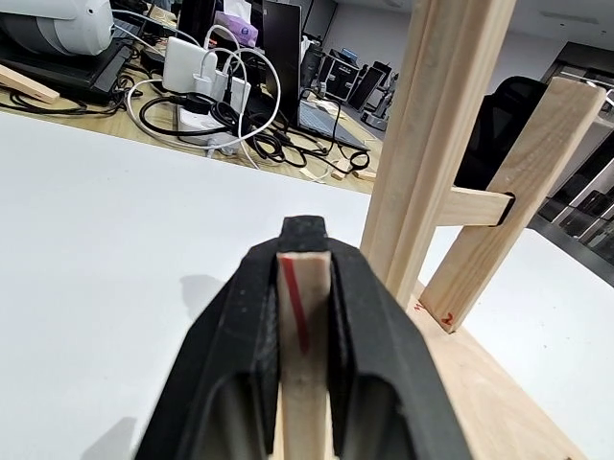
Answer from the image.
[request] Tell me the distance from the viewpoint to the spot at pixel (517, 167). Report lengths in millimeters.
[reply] About 226 millimeters
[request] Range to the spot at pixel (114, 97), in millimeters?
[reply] About 447 millimeters
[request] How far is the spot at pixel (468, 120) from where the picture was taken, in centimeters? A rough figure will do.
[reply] About 12 centimeters
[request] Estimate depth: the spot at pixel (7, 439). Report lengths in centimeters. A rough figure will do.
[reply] About 12 centimeters
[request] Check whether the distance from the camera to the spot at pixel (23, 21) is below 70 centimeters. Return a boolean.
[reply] True
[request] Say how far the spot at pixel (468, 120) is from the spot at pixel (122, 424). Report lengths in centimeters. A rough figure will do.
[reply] About 21 centimeters
